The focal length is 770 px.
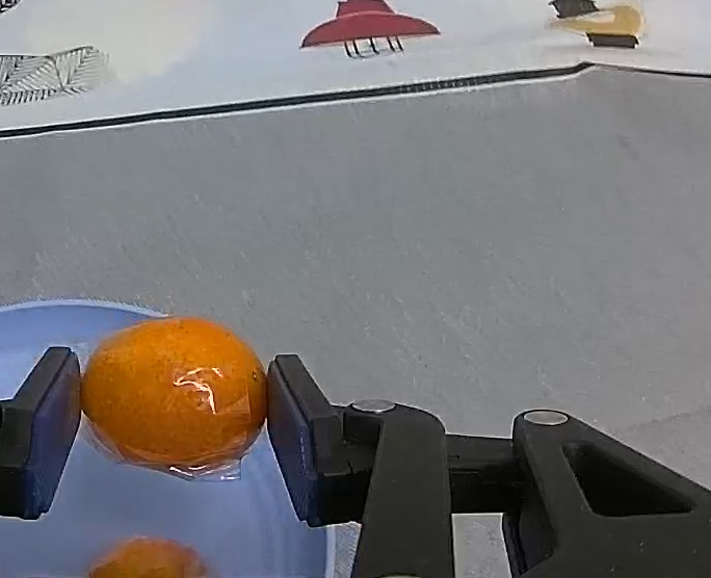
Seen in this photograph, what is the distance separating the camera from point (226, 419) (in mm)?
133

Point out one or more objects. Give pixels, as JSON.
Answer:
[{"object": "film-wrapped orange", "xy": [174, 394]}]

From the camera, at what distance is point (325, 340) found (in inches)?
12.09

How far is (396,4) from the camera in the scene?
45.7cm

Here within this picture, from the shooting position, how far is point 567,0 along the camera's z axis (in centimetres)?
46.6

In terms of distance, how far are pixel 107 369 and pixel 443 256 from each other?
219 millimetres

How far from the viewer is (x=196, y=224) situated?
34.4cm

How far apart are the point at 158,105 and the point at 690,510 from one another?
370 mm

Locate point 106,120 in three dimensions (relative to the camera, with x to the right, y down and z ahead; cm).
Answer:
(-13.1, -8.9, 39.0)

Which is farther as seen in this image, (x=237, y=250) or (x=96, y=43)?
(x=96, y=43)

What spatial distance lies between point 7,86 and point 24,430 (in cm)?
37.5

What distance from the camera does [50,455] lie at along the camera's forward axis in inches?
4.07

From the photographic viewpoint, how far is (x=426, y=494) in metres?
0.08

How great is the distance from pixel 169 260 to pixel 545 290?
0.529ft

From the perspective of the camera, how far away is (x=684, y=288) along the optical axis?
12.75 inches

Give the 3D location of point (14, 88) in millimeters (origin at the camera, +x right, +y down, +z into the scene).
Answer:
(-196, -115, 409)

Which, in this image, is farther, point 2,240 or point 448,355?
point 2,240

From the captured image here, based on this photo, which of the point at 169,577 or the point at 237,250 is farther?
the point at 237,250
